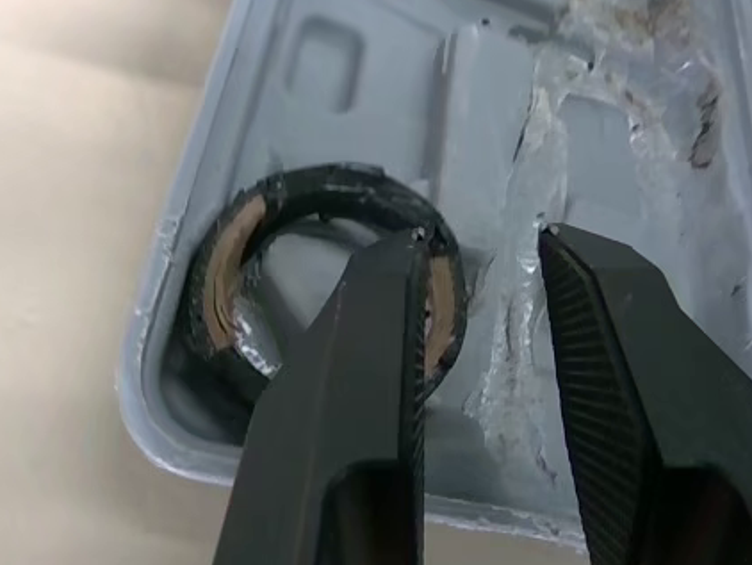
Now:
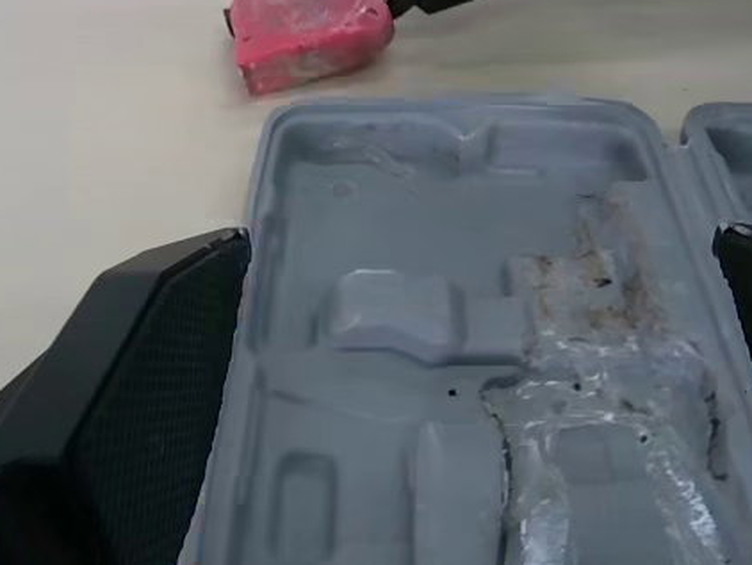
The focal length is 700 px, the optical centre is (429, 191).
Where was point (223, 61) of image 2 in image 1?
out of view
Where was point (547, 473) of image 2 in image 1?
[552, 121]
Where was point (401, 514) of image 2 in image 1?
[418, 101]
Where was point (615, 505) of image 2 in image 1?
[606, 160]
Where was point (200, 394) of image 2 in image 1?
on the gripper
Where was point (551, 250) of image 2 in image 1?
out of view
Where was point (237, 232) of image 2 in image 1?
on the gripper
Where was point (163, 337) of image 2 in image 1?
on the gripper
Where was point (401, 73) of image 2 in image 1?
out of view
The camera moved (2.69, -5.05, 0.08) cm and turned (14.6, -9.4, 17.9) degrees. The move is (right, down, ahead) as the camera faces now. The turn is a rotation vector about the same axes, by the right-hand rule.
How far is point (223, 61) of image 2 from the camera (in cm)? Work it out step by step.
In image 1: out of view, so can't triangulate
Depth by eye ≈ 25.3 cm
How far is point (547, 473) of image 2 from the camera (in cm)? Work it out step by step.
In image 1: (552, 121)
Lens distortion: small
With the camera's turn undone = (552, 121) rotated by (-14.6, 9.4, -17.9) degrees = (673, 244)
Parallax in y = 244 − 473 = -229 px
Pixels from centre = 244 − 191 = 53 px
Depth = (focal length × move down − pixels from centre × move ahead) ÷ parallax = (700 × (-5.05) − 53 × 0.08) ÷ (-229) = (-3535 − 4.24) ÷ (-229) = -3539.24 ÷ (-229) = 15.5 cm
